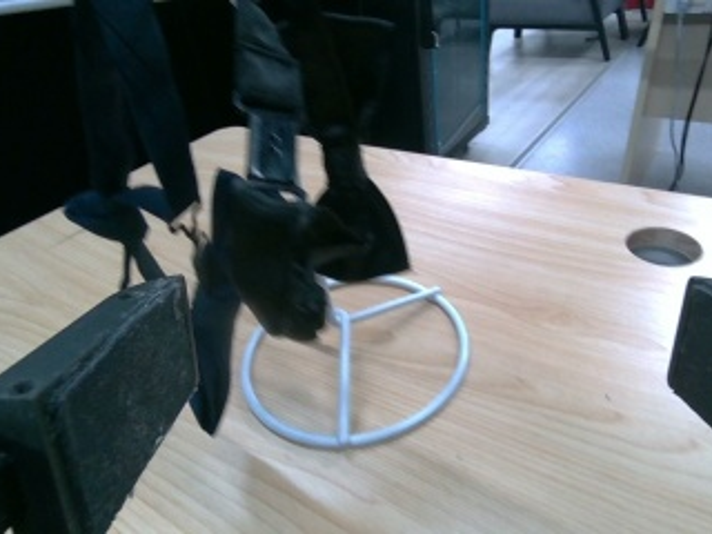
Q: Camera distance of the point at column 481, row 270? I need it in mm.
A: 337 millimetres
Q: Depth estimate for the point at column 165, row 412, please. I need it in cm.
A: 8.4 centimetres
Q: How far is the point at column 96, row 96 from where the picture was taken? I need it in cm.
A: 14.8 centimetres
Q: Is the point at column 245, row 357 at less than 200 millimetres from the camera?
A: no
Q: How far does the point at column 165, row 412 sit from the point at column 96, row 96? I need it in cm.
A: 10.8 centimetres
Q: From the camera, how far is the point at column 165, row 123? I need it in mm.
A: 148 millimetres
